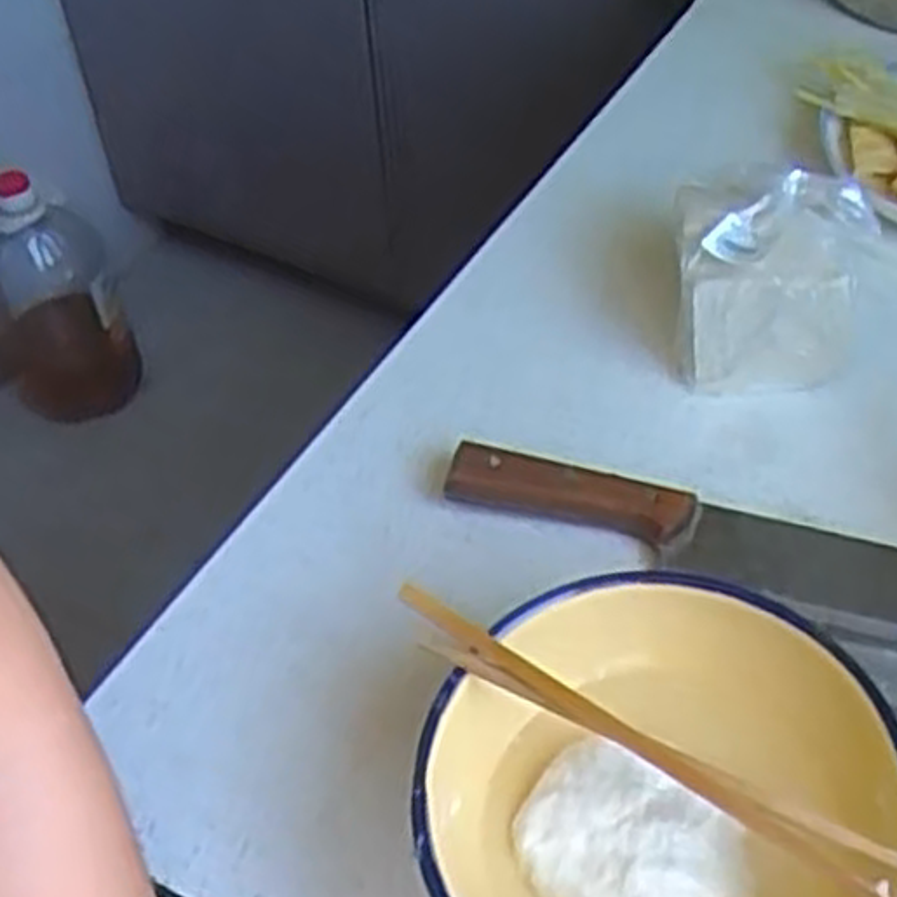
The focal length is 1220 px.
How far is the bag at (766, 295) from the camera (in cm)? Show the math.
Opposite edges: (777, 169), (777, 390)
True size ≈ 11.3 cm
Apparent size = 390 − 169 = 221 px
Distance = focal length × true size ÷ apparent size = 1220 × 11.3 ÷ 221 = 62.4 cm
